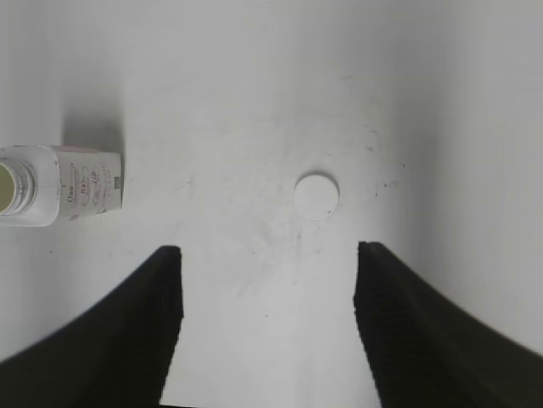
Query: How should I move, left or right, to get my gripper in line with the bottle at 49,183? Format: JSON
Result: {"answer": "left"}
